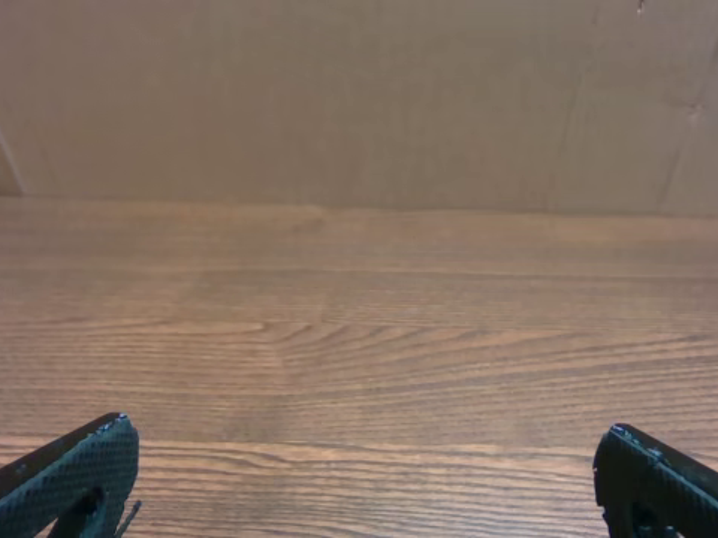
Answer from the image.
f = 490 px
(1) what is distance of pixel x=341, y=458 to the camera
Answer in a sentence.
Solution: Pixel x=341, y=458 appears at a camera distance of 288 mm.
(2) Check whether pixel x=567, y=490 lies at a greater depth than pixel x=94, y=47. (Y/N)
Solution: N
(3) nearer the camera? pixel x=386, y=369 or the cardboard wall seen at x=370, y=90
Answer in a sentence.
Solution: Between pixel x=386, y=369 and the cardboard wall seen at x=370, y=90, the one more in the foreground is pixel x=386, y=369.
(4) At what distance from the camera does pixel x=702, y=67 appear? Answer in a sentence.
Solution: Pixel x=702, y=67 is at a depth of 513 mm.
(5) For the log: distance between pixel x=386, y=369 and the cardboard wall seen at x=370, y=90? Answer in a sentence.
Solution: The real-world distance between pixel x=386, y=369 and the cardboard wall seen at x=370, y=90 is approximately 327 mm.
(6) What distance separates pixel x=667, y=145 from the camera? Answer in a sentence.
Solution: Pixel x=667, y=145 is at a depth of 559 mm.
